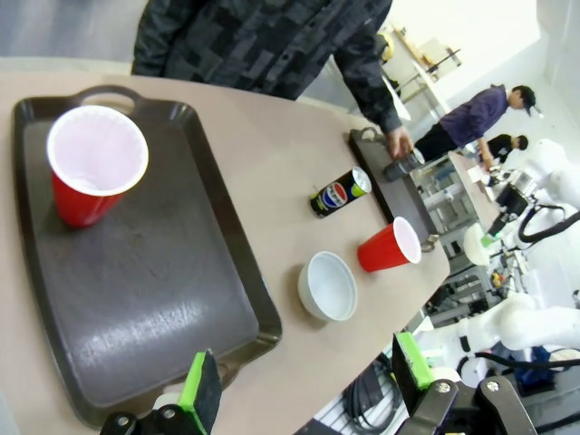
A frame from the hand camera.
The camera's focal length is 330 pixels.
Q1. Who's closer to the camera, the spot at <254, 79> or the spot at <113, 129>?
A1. the spot at <113, 129>

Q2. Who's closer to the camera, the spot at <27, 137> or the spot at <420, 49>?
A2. the spot at <27, 137>

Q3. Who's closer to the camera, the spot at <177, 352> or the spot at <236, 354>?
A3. the spot at <177, 352>

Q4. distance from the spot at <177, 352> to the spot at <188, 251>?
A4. about 5.2 inches

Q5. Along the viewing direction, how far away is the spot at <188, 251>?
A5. about 16.3 inches

